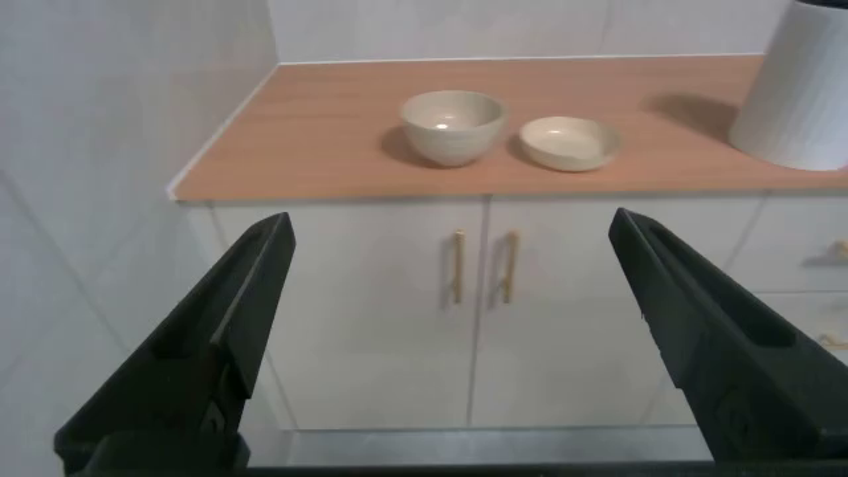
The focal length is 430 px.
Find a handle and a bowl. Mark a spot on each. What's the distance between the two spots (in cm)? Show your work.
Handle: pixel (513, 240), depth ≈ 60.3 cm
Bowl: pixel (455, 119), depth ≈ 62.6 cm
Gap across the image ≈ 19.2 cm
Depth gap = 62.6 - 60.3 = 2.3 cm
Distance = sqrt(gap across the image^2 + depth gap^2) = sqrt(19.2^2 + 2.3^2) = 19.3 cm
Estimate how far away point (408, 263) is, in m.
0.636
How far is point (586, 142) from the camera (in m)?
0.623
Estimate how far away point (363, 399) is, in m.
0.858
